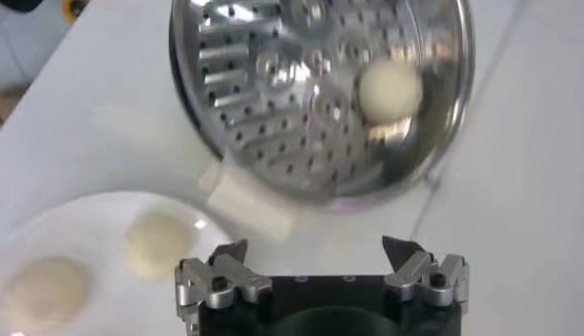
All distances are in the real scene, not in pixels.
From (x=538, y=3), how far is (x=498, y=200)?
0.384 meters

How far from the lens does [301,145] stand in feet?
1.170

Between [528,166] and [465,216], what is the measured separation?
183mm

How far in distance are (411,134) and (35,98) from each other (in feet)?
1.423

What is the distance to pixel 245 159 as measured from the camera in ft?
1.103

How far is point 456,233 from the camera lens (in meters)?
0.595

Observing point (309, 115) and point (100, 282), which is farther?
point (100, 282)

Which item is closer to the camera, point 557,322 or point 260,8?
point 260,8

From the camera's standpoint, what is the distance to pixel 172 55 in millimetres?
296

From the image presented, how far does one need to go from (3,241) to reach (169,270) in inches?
7.29

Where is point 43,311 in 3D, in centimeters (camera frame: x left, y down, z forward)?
(29.5, 17.0, 40.4)

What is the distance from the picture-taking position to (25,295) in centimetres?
39.5

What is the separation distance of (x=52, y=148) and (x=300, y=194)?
315 mm

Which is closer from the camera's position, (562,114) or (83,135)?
(83,135)

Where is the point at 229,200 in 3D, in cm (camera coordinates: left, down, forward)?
(5.2, 2.8, 28.3)

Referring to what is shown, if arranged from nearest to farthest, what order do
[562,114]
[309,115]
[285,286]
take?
[285,286], [309,115], [562,114]

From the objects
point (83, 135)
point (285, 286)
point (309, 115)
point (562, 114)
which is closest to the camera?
point (285, 286)

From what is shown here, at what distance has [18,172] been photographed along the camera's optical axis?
15.56 inches

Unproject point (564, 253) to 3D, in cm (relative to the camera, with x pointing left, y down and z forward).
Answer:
(-58.9, 18.4, 69.5)

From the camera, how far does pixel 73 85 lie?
40.9 centimetres

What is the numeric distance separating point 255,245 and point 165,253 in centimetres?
12.4

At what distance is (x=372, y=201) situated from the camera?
1.028 feet

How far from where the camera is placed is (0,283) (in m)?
0.381
